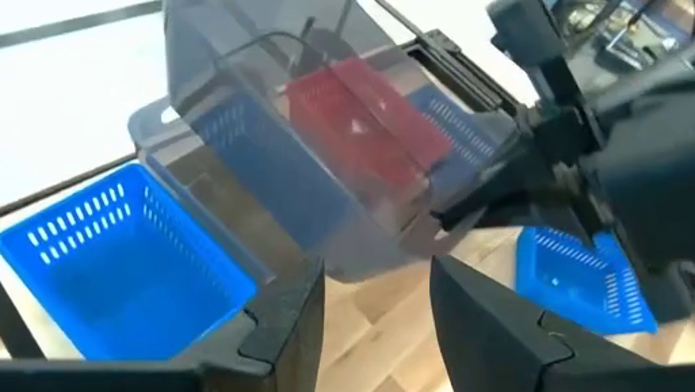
**Question:** So how far away from us is point x=538, y=265 in this picture (cm)? Tell me briefly.
**Answer:** Point x=538, y=265 has a depth from the camera of 53.9 cm.

**Question:** Distance of point x=115, y=332 from the lens (cm)? Tell me briefly.
**Answer:** Point x=115, y=332 lies at roughly 33.8 cm from the camera.

**Question:** What depth does the camera see point x=512, y=208 at (cm)? Tell me briefly.
**Answer:** The distance from the camera to point x=512, y=208 is 24.1 cm.

**Question:** How far away from the viewer does point x=362, y=316 sit (cm)? Tell me briefly.
**Answer:** The depth of point x=362, y=316 is 45.2 cm.

**Question:** Tell me whether point x=94, y=206 is closer to the camera than point x=492, y=320. Yes or no?
**Answer:** No

**Question:** Give me the depth of point x=435, y=30. In cm, please. Tell me briefly.
**Answer:** Point x=435, y=30 appears at a camera distance of 77.3 cm.

